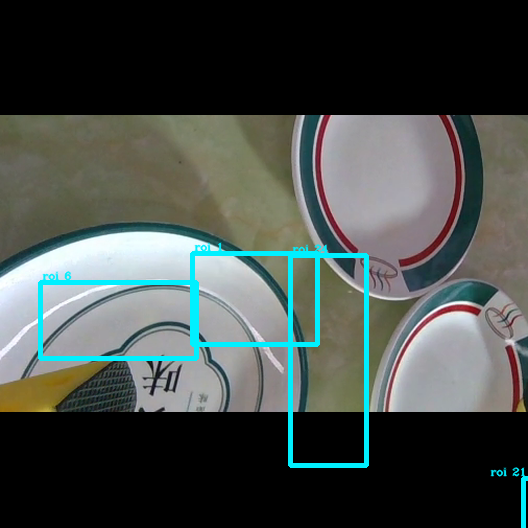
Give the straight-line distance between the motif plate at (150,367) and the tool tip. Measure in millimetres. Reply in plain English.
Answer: Straight-line range from the fingertips to the motif plate at (150,367): 147 millimeters.
